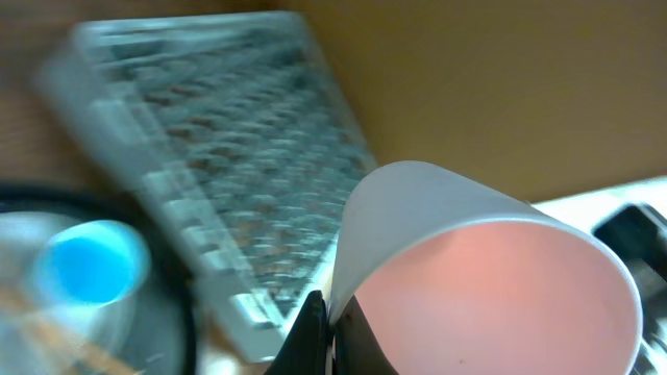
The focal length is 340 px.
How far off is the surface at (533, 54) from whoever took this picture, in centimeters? 67.1 cm
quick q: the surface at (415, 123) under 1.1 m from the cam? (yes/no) Yes
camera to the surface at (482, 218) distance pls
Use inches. 2.7 in
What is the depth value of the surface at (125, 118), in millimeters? 383 mm
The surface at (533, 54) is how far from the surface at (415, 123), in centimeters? 27.4 cm
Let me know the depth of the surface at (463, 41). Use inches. 28.1 in
